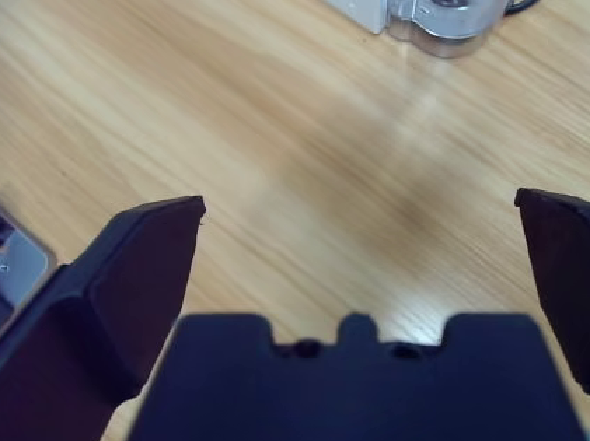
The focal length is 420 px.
[INFO] depth of point (388, 276): 27.7 centimetres
[INFO] point (331, 268) distance from viewpoint: 28.6 centimetres
[INFO] d(point (331, 268), point (37, 130)): 24.7 centimetres
[INFO] sensor-to-point (170, 172) distance: 31.9 centimetres
[INFO] range to point (348, 270): 28.3 centimetres
